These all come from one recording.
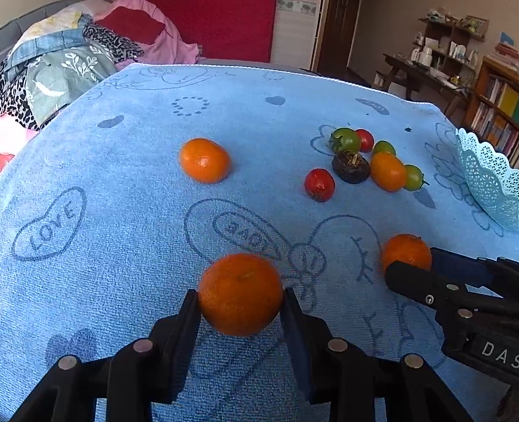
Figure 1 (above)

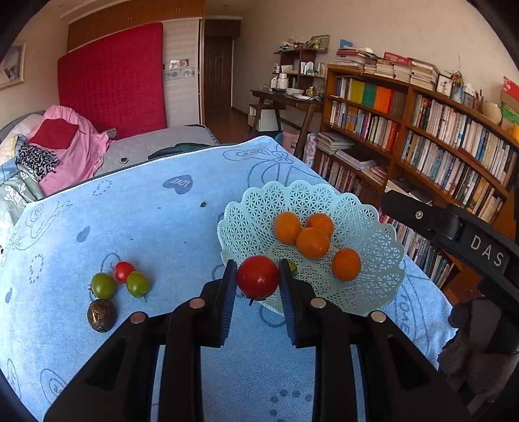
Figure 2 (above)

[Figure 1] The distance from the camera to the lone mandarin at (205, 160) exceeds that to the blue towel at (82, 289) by 6.9 centimeters.
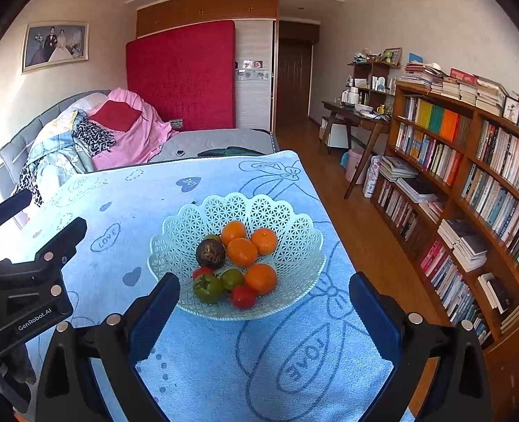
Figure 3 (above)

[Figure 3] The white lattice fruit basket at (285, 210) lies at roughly 31.9 centimeters from the camera.
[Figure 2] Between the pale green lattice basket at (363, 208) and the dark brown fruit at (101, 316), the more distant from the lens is the pale green lattice basket.
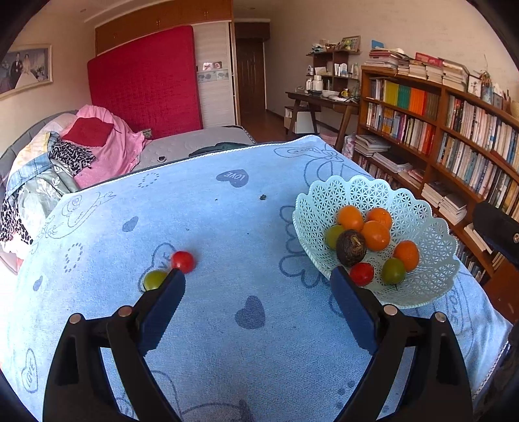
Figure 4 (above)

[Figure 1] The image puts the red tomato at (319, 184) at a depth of 20.6 centimeters.
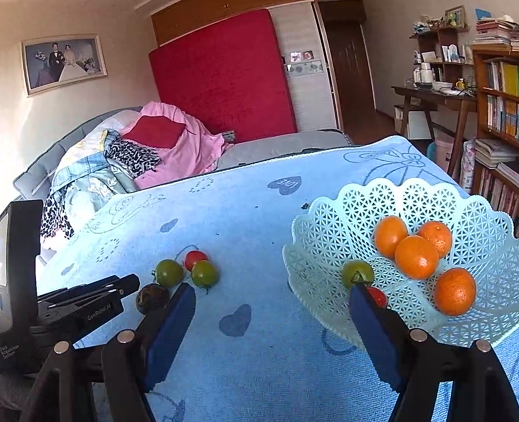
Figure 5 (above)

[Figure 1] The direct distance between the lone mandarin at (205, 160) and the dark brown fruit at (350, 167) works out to 13.3 centimeters.
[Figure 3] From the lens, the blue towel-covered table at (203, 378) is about 15.6 centimeters away.
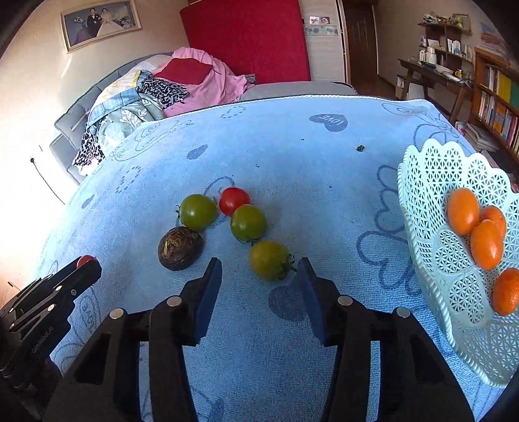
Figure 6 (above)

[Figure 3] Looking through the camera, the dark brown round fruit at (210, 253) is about 25.9 centimeters away.
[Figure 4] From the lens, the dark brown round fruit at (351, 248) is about 19.4 centimeters away.
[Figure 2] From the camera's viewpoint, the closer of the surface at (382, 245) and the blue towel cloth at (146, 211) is the surface at (382, 245).
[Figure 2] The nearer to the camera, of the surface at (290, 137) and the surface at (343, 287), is the surface at (343, 287).
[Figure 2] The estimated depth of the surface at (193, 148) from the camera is 98.9 centimeters.
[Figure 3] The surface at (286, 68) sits 443.7 centimeters from the camera.
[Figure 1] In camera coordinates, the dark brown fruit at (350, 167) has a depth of 23.3 centimeters.
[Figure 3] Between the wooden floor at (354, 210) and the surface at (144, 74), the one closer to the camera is the wooden floor at (354, 210).
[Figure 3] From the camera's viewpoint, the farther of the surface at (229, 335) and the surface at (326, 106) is the surface at (326, 106).
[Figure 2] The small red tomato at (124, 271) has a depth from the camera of 19.4 centimeters.
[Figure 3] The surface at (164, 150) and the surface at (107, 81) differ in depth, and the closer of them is the surface at (164, 150).
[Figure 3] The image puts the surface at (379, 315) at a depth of 7.0 centimeters.
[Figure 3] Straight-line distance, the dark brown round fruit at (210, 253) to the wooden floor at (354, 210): 167.6 centimeters.
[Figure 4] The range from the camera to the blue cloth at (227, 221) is 29.1 centimeters.
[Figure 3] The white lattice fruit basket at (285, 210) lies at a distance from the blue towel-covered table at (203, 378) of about 25.2 centimeters.
